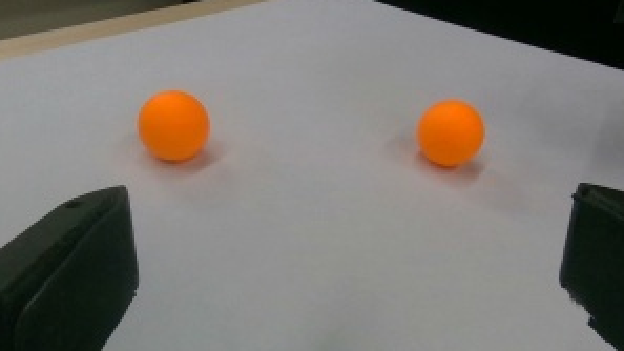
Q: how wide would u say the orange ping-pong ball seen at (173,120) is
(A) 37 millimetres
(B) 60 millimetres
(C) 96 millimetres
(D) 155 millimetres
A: (A) 37 millimetres
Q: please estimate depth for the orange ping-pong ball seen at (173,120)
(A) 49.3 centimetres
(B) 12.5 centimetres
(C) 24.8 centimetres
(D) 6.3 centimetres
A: (C) 24.8 centimetres
